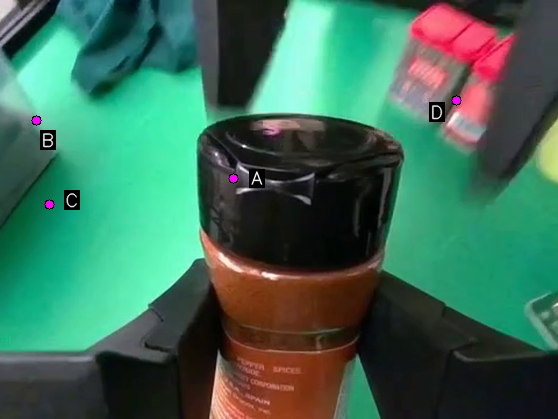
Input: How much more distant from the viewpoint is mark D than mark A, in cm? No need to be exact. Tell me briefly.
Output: by 29 centimeters
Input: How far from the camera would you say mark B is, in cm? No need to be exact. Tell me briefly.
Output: Approximately 32 centimeters.
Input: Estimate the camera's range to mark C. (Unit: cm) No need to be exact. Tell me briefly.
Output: Roughly 33 centimeters.
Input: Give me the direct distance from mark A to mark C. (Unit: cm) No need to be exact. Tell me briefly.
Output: Roughly 34 centimeters in a straight line.
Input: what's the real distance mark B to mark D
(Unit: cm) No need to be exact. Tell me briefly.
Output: It comes to 38 centimeters.
